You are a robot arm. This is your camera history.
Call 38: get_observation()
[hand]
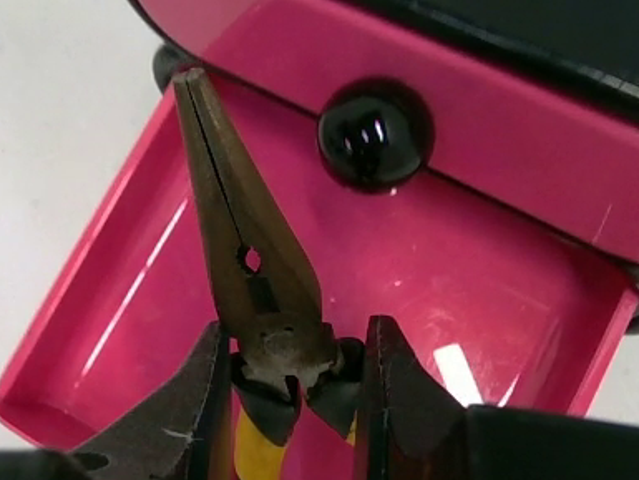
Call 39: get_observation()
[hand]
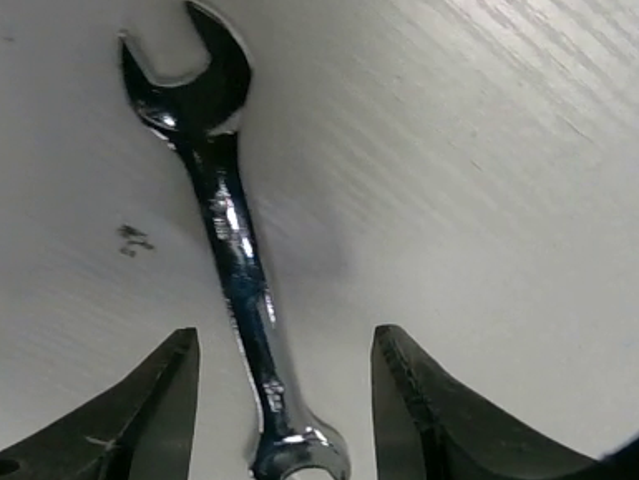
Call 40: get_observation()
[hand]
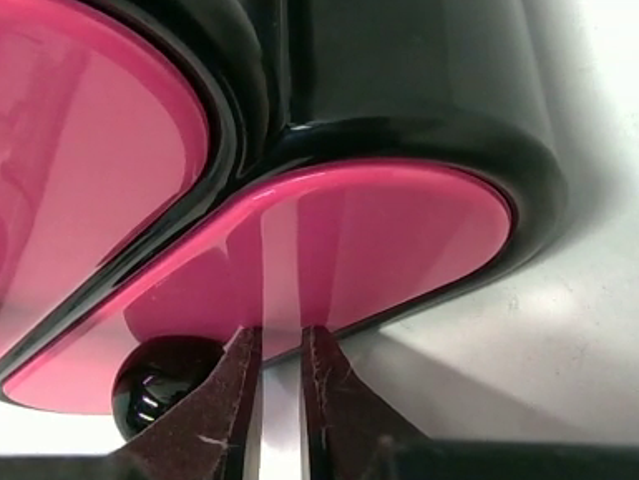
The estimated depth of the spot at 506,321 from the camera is 0.126m.
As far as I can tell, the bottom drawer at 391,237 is 0.108m from the camera.
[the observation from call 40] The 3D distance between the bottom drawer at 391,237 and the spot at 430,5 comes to 0.036m.
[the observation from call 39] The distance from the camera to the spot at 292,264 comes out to 0.167m.
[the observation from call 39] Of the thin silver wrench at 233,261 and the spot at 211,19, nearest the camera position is the spot at 211,19.
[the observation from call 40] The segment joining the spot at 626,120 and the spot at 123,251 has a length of 0.091m.
